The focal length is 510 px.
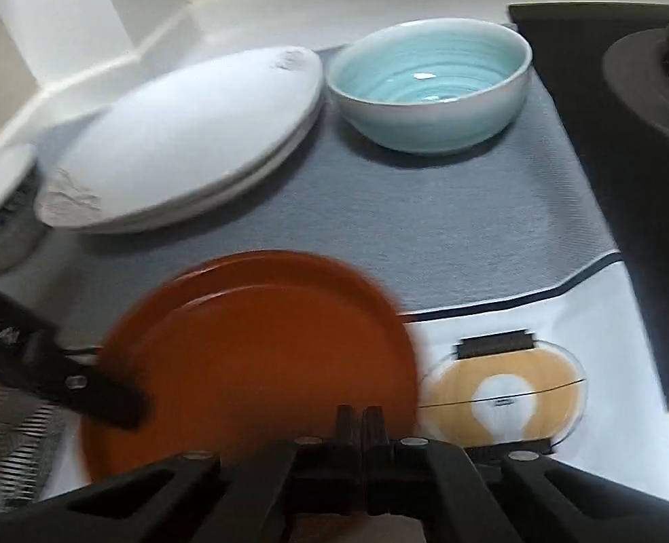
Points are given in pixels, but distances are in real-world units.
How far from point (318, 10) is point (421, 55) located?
268 mm

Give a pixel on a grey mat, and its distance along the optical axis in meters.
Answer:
(461,221), 0.248 meters

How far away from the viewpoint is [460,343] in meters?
0.204

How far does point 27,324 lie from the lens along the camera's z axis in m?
0.131

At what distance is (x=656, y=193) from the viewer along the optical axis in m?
0.225

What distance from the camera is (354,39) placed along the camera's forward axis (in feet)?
1.441

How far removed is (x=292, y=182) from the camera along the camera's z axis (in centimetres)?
30.6

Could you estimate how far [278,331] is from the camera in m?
0.197

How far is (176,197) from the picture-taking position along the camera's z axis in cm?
26.3

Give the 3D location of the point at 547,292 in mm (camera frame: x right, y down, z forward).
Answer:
(92, 9, 206)

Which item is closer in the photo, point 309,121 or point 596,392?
point 596,392

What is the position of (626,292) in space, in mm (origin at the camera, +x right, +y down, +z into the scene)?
(115, 7, 178)

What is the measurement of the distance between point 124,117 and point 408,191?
0.267m

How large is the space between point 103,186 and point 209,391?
0.233 meters

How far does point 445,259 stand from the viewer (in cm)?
23.5

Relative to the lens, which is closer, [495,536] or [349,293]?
[495,536]

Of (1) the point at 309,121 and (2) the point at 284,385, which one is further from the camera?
(1) the point at 309,121

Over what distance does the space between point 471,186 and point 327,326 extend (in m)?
0.122
